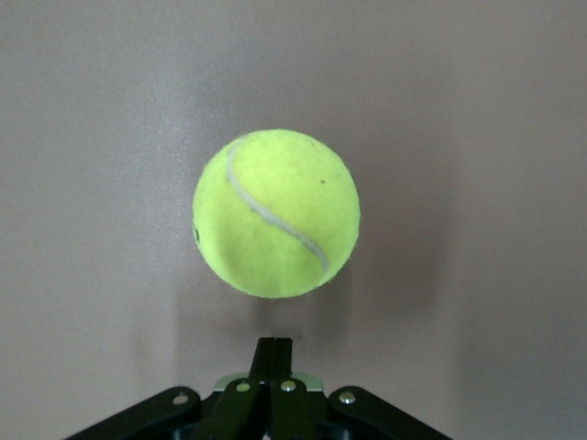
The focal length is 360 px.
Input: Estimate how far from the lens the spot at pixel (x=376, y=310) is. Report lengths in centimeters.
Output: That's 18.0 centimeters.
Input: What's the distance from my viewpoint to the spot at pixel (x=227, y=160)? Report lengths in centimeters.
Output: About 12.8 centimeters.
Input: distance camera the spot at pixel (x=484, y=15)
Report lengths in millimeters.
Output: 170 millimeters.
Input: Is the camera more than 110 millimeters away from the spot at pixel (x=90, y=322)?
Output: Yes
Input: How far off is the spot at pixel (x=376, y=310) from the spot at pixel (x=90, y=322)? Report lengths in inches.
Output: Best guess: 5.5 inches.
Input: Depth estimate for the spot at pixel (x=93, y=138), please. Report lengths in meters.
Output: The camera is 0.159 meters from the spot at pixel (x=93, y=138).
